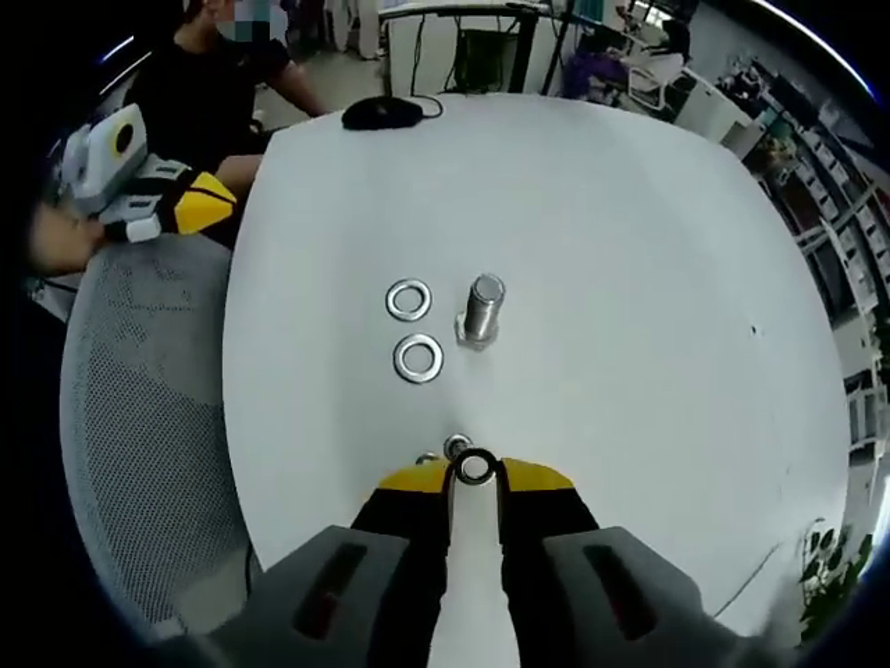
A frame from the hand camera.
distance from camera to the mouse: 29.6 cm.
the small washer at column 412, row 284_width: 3.4 cm.
the small washer at column 412, row 284 depth estimate: 23.2 cm.
